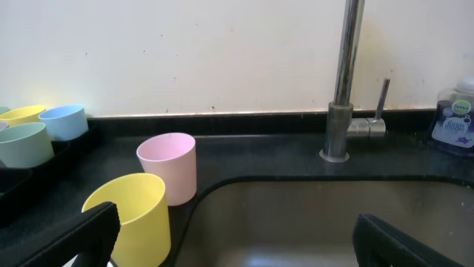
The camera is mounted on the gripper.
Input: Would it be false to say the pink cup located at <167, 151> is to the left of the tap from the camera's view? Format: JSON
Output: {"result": "no"}
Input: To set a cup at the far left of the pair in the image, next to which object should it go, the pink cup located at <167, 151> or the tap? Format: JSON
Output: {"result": "the pink cup"}
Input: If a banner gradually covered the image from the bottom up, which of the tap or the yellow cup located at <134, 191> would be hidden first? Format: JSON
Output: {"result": "the yellow cup"}
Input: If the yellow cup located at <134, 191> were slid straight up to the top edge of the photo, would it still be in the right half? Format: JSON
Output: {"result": "no"}
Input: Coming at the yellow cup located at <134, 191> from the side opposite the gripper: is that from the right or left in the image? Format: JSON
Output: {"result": "left"}
